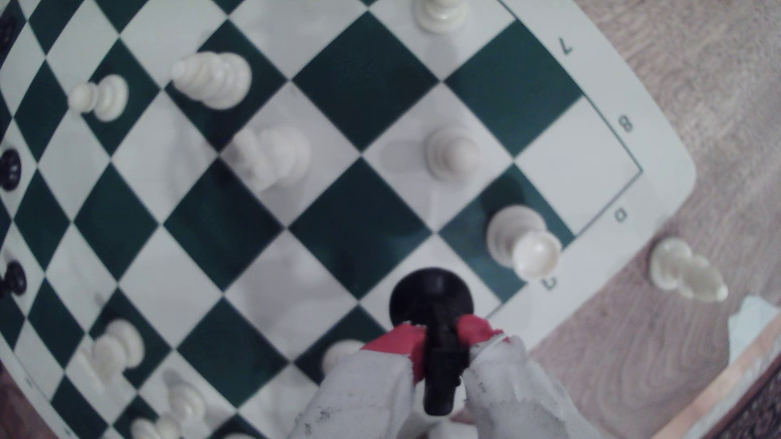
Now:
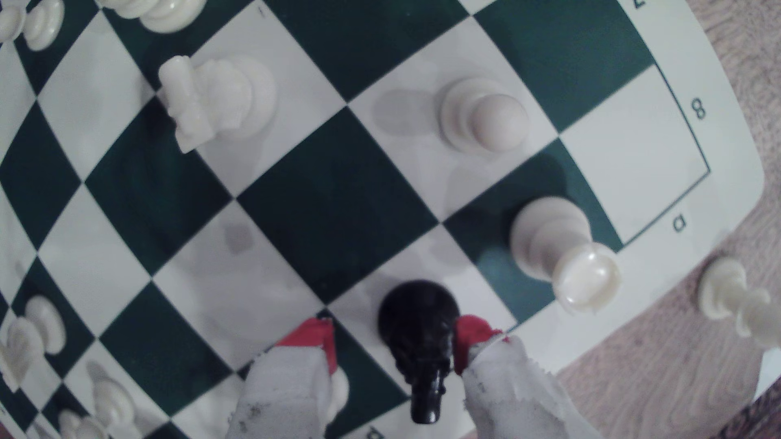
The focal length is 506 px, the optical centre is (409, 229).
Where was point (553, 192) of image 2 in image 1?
[514, 202]
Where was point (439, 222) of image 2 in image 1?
[434, 232]
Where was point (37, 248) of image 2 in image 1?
[117, 279]
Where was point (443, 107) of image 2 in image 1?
[427, 150]
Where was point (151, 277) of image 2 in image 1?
[223, 293]
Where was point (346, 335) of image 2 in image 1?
[372, 321]
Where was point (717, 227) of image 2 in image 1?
[657, 214]
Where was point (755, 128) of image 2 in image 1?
[682, 130]
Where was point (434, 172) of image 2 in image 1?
[427, 197]
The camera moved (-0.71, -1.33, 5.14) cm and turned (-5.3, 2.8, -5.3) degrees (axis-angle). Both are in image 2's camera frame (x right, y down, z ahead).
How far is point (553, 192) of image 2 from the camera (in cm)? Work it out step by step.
Same point in image 1: (514, 202)
Lens distortion: small
Without the rotation = (514, 202) rotated by (5.3, -2.8, 5.3) degrees = (493, 164)
Parallax in x = 493 - 553 = -60 px
Pixels from centre = 493 - 409 = 84 px
Depth = (focal length * move right - pixels from centre * move ahead) / parallax = (506 * (-0.71) - 84 * 5.14) / (-60) = (-359.26 - 431.76) / (-60) = -791.02 / (-60) = 13.2 cm
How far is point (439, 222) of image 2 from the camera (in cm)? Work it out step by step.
Same point in image 1: (434, 232)
Lens distortion: small
Without the rotation = (434, 232) rotated by (5.3, -2.8, 5.3) degrees = (411, 186)
Parallax in y = 186 - 222 = -36 px
Pixels from centre = 186 - 229 = -43 px
Depth = (focal length * move down - pixels from centre * move ahead) / parallax = (506 * (-1.33) - (-43) * 5.14) / (-36) = (-672.98 - (-221.02)) / (-36) = -451.96 / (-36) = 12.6 cm
